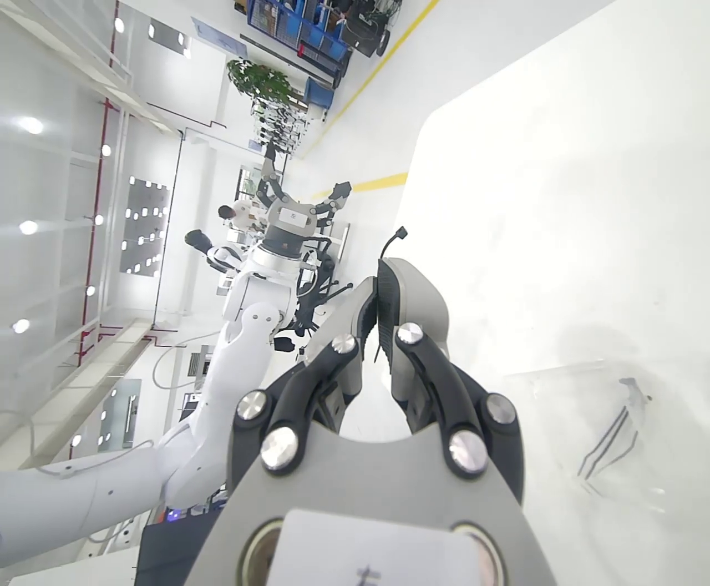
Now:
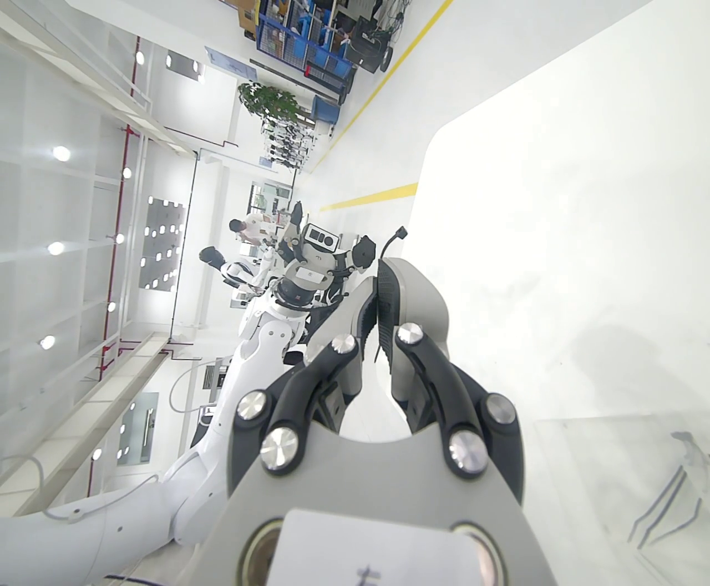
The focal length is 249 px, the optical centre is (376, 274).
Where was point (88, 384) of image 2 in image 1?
[66, 369]
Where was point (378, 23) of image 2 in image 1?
[376, 4]
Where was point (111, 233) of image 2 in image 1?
[90, 214]
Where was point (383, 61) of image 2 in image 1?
[379, 45]
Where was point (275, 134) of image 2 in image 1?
[265, 116]
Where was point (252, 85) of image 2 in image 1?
[242, 63]
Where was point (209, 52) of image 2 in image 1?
[196, 24]
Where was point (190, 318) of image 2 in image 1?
[174, 305]
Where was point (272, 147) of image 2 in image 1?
[262, 130]
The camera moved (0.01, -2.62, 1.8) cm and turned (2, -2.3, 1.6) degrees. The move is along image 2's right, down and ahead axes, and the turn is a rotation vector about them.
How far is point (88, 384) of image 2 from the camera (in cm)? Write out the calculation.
Same point in image 1: (66, 369)
Lens distortion: small
Without the rotation = (66, 369) rotated by (-2, 2.3, -1.6) degrees = (89, 383)
Disparity in x = 89 - 88 = 1 px, too small to triangulate
Depth ≈ 493.2 cm
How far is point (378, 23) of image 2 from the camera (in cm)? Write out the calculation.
Same point in image 1: (376, 4)
Lens distortion: small
Without the rotation = (376, 4) rotated by (-2, 2.3, -1.6) degrees = (379, 22)
Disparity in x = 379 - 378 = 1 px, too small to triangulate
Depth ≈ 323.1 cm
